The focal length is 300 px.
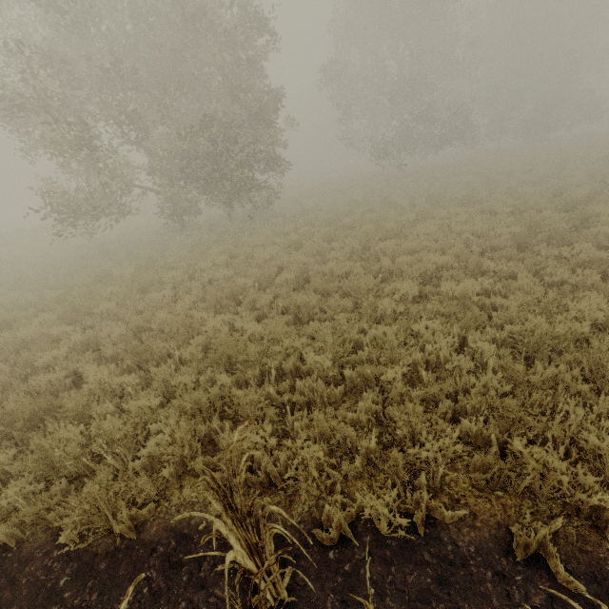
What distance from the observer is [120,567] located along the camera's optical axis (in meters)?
3.19

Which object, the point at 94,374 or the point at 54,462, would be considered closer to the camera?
the point at 54,462

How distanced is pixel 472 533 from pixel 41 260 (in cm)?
2320

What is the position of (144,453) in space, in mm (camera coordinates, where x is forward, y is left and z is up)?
(3918, 2063, -1916)

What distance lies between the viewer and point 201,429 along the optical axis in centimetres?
443

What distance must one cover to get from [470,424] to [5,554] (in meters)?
5.66

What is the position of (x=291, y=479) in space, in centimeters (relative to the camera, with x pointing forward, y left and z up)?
(377, 16, -216)

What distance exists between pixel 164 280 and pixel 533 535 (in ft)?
35.6

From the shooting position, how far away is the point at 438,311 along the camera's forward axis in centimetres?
628

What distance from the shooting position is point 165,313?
24.9 feet

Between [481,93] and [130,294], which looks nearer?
[130,294]

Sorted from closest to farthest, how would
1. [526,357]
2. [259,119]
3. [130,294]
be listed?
1. [526,357]
2. [130,294]
3. [259,119]

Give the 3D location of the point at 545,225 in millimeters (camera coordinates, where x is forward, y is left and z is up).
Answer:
(10133, -8027, 2612)

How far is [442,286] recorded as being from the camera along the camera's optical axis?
6.65 meters

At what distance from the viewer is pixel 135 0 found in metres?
15.6

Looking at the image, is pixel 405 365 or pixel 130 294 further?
pixel 130 294

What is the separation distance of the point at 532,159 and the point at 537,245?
80.8ft

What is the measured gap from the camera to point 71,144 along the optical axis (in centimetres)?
1295

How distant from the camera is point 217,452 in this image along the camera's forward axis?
13.8ft

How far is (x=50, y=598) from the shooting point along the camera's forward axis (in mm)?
3037

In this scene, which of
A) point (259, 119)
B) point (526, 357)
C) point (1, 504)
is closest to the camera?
point (1, 504)
